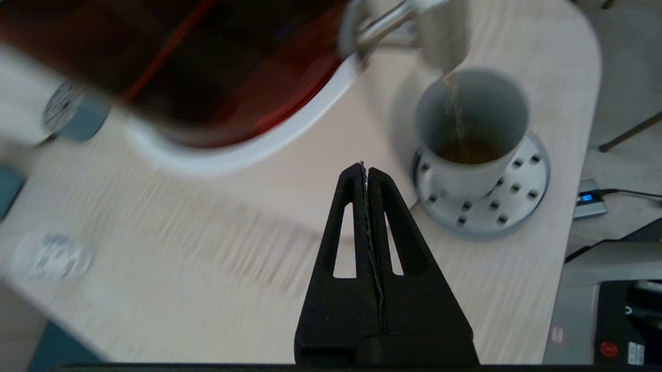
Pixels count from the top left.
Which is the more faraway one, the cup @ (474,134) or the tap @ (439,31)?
cup
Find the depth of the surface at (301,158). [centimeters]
19.6
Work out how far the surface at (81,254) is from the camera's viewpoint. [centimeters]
54.1
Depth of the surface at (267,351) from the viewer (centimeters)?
39.3
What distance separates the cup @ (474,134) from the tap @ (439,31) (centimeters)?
16.0
